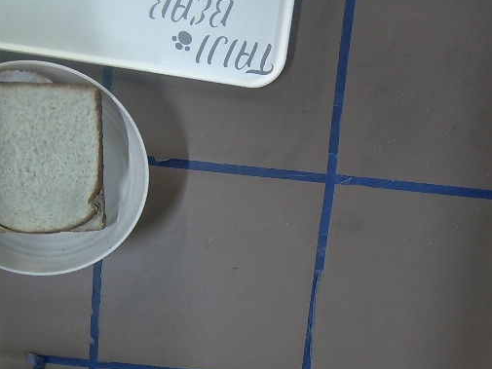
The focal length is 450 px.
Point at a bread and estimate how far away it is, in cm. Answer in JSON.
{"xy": [37, 134], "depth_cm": 42.9}
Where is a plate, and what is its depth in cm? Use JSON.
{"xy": [60, 252], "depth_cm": 48.5}
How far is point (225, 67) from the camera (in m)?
0.470
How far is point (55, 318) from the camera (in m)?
0.515
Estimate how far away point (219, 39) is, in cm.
46.6
